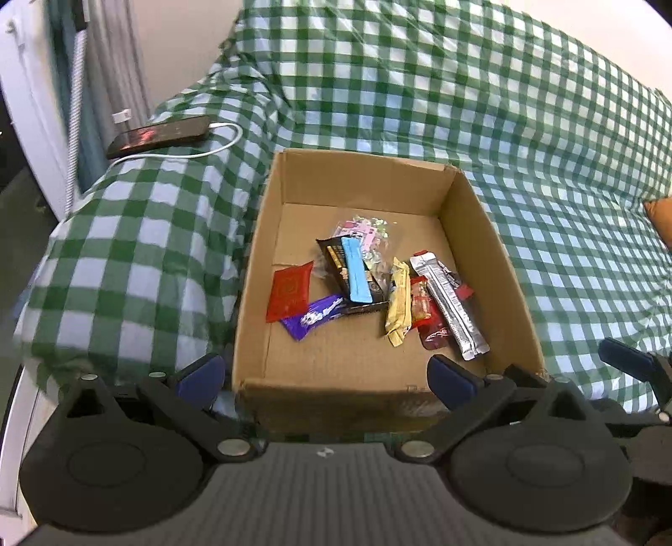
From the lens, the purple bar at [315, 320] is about 33.9 centimeters away.
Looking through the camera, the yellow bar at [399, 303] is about 36.0 centimeters away.
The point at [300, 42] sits 52.3 centimeters from the camera.
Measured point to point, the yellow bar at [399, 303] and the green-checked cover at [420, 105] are 49.7 centimeters apart.
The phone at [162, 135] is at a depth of 35.8 centimeters.
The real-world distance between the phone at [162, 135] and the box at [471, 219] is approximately 44.8 centimeters.
